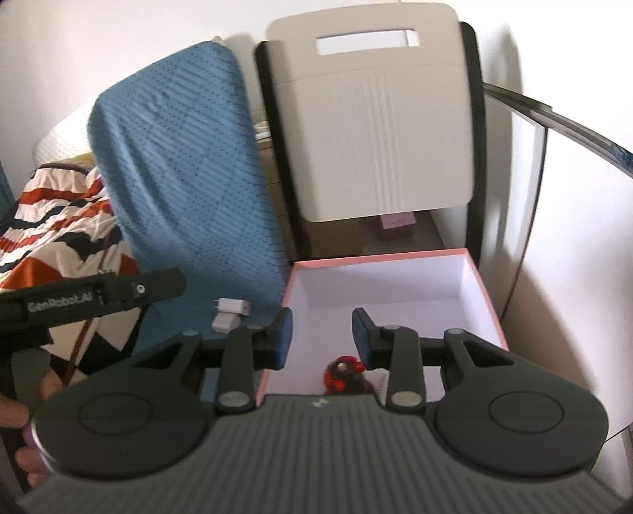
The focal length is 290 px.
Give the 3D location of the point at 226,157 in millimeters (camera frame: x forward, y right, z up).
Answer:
(439, -148, 138)

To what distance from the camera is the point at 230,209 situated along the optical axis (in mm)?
485

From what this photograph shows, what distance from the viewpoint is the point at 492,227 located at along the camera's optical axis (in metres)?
0.53

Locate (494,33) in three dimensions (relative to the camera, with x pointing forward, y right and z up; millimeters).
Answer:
(360, 334, 395)

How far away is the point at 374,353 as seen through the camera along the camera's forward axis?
86mm

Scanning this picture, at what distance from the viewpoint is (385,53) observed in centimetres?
35.6

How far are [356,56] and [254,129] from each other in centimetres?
20.3

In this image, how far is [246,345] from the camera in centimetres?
7.9

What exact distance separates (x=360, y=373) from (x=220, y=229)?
346mm

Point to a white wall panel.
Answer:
(574, 257)

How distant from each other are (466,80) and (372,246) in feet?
3.16

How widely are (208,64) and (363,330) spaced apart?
17.83 inches

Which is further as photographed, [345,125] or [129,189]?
[129,189]

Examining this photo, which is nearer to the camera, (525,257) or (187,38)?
(525,257)

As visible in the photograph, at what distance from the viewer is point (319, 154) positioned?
1.448ft

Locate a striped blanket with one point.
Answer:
(52, 222)

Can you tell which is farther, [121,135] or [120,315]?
[120,315]

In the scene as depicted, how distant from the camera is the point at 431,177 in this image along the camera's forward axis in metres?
0.44

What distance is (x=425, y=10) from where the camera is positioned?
12.25 inches
